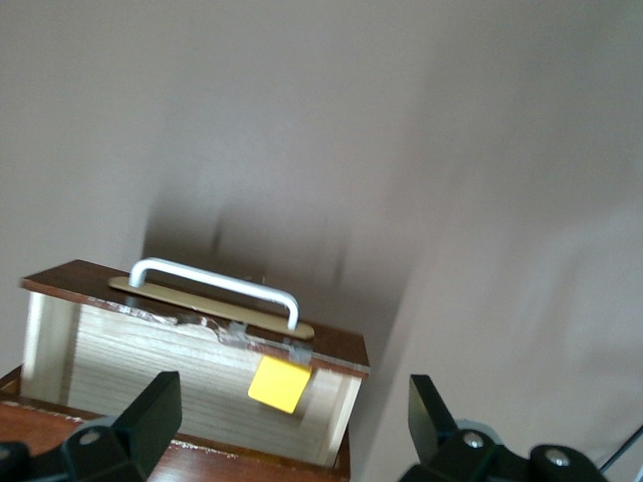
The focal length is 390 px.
Operator: From the camera's point of view, which is nearer: the surface at (235, 350) or the surface at (575, 434)?
Robot: surface at (235, 350)
Operator: I need to know if the surface at (203, 299) is closer than 20 cm to the camera.
Robot: no
Operator: the depth at the surface at (63, 57), in cm? Digits only.
Robot: 47.4
Operator: For this image, is the surface at (36, 335) less than 50 cm away from the camera?
Robot: yes
Operator: What's the camera's distance to the surface at (123, 371), in cm? Digits only.
Robot: 43.6
Operator: How far does the camera sit from the surface at (598, 24), in cm? Digits only.
Robot: 45.3
